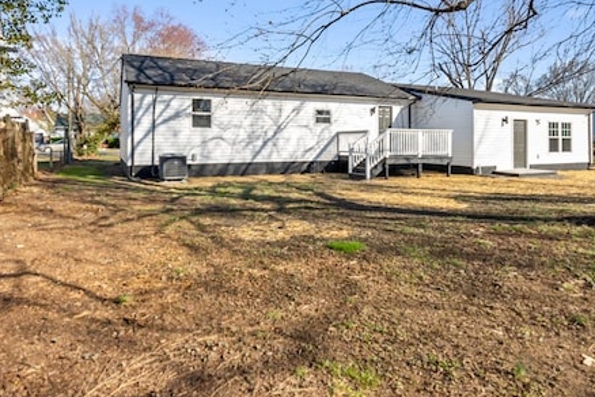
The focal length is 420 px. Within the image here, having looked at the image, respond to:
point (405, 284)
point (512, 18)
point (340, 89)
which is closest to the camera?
point (405, 284)

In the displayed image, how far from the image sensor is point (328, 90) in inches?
688

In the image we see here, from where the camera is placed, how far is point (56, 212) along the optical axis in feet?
24.1

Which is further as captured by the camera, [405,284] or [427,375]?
[405,284]

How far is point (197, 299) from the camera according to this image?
3.57 meters

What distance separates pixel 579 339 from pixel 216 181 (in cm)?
1199

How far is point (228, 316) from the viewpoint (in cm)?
324

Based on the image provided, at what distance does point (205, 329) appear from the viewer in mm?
3001

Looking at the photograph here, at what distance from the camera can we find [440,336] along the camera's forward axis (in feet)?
9.76

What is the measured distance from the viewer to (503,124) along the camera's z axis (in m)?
18.0

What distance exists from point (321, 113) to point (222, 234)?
39.8 feet

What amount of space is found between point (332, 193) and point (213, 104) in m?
6.51

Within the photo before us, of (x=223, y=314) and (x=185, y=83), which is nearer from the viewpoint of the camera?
(x=223, y=314)

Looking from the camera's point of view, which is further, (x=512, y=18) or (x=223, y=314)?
(x=512, y=18)

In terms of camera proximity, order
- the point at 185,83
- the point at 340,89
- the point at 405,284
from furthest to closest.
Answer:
1. the point at 340,89
2. the point at 185,83
3. the point at 405,284

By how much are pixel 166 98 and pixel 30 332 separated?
12578 mm

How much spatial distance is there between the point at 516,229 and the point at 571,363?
4258 mm

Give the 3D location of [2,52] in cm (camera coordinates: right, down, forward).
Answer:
(-627, -310, 866)

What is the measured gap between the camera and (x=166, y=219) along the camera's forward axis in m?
7.14

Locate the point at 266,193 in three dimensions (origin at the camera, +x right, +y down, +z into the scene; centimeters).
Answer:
(-81, -13, 1094)

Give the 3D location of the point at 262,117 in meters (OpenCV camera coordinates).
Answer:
(-1.36, -3.12, 16.18)

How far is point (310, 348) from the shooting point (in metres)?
2.77

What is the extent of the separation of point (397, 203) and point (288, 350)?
7.04m
